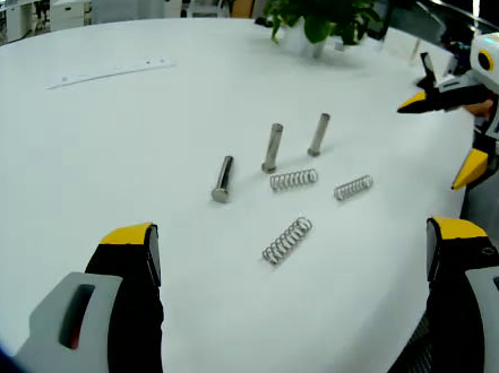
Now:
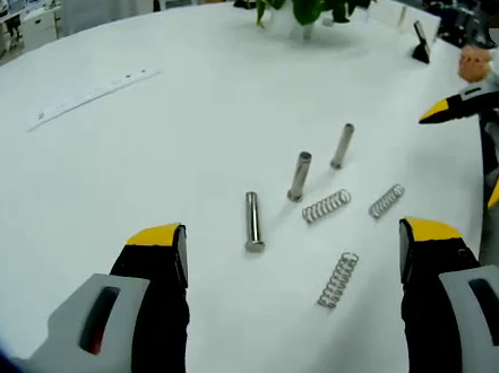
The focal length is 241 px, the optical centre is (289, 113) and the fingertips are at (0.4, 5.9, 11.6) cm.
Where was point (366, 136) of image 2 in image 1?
[348, 135]
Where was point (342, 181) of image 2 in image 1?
[314, 164]
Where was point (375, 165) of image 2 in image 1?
[350, 158]
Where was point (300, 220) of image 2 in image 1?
[267, 187]
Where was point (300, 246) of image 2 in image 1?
[261, 206]
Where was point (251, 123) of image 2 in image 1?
[246, 112]
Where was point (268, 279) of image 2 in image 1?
[226, 227]
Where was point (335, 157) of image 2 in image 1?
[312, 145]
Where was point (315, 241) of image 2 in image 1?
[276, 205]
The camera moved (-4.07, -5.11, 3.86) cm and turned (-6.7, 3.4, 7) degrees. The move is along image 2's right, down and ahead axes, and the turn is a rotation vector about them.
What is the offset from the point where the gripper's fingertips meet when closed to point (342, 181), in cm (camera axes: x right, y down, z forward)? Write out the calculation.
Match in image 1: (314, 164)
Lens distortion: small
Without the rotation = (314, 164) rotated by (6.7, -3.4, -7) degrees = (304, 133)
Parallax in y = 133 − 181 = -48 px
Pixels from centre = 133 − 113 = 20 px
Depth = (focal length × move down − pixels from centre × move ahead) ÷ parallax = (241 × (-5.11) − 20 × 3.86) ÷ (-48) = (-1231.51 − 77.2) ÷ (-48) = -1308.71 ÷ (-48) = 27.3 cm
Right of the camera ≈ 6.3 cm
Down from the camera ≈ 8.1 cm
From the fingertips = (right, down, depth) − fingertips = (6.3, 8.1, 27.3) − (0.4, 5.9, 11.6) = (5.9, 2.2, 15.7) cm
If I closed now, would that point be between the fingertips? no
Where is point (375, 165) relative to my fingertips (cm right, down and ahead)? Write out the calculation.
Match in image 1: (350, 158)
Lens distortion: small
Without the rotation = (350, 158) rotated by (6.7, -3.4, -7) degrees = (338, 122)
Parallax in y = 122 − 165 = -43 px
Pixels from centre = 122 − 113 = 9 px
Depth = (focal length × move down − pixels from centre × move ahead) ÷ parallax = (241 × (-5.11) − 9 × 3.86) ÷ (-43) = (-1231.51 − 34.74) ÷ (-43) = -1266.25 ÷ (-43) = 29.4 cm
Right of the camera ≈ 11.1 cm
Down from the camera ≈ 6.8 cm
From the fingertips = (right, down, depth) − fingertips = (11.1, 6.8, 29.4) − (0.4, 5.9, 11.6) = (10.7, 0.9, 17.8) cm
If I closed now, would that point be between the fingertips? no
